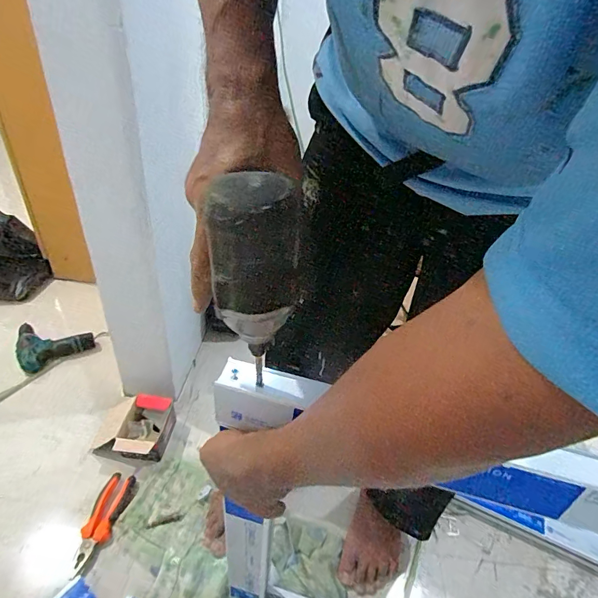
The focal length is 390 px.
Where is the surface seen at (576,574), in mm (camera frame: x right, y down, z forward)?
(563, 560, 794)

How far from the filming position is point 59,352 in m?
1.114

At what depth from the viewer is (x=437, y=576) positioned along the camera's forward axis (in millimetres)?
769

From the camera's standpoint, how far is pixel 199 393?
1.073m

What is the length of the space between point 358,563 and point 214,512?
304mm

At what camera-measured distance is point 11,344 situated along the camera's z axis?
1281 millimetres

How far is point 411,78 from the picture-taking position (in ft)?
0.642

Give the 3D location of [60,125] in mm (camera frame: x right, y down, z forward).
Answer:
(-391, -285, 641)

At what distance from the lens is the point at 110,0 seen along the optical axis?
0.552 m

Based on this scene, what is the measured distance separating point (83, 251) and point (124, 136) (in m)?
0.900

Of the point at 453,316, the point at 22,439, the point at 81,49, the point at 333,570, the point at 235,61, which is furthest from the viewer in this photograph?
the point at 22,439

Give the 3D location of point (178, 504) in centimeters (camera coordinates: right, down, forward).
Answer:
(-25.4, 43.6, 82.8)

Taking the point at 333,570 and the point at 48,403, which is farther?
the point at 48,403

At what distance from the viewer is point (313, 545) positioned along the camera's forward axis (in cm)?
77.6

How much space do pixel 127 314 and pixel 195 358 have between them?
30.6 centimetres

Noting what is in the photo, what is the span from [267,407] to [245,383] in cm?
3.0

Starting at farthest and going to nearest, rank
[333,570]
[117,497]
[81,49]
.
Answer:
[117,497], [333,570], [81,49]

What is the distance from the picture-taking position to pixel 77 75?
0.600m

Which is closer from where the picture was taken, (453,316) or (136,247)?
(453,316)

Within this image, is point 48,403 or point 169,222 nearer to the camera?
point 169,222

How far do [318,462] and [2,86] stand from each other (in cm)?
133.5

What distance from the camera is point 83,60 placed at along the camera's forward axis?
1.935ft

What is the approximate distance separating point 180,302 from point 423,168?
0.720m
